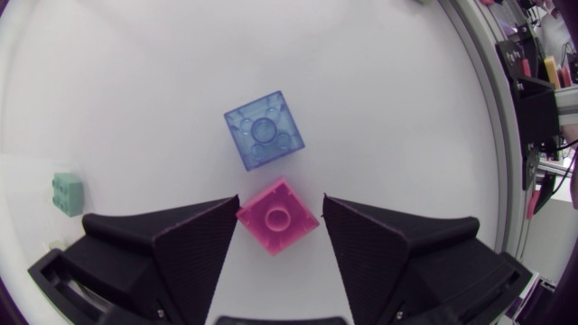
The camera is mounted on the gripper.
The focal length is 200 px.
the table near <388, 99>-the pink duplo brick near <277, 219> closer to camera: pink duplo brick
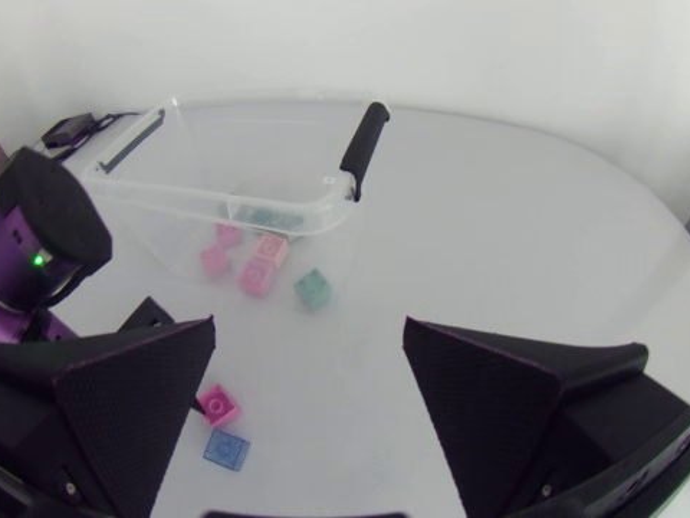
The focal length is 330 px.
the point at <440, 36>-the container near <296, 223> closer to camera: container near <296, 223>
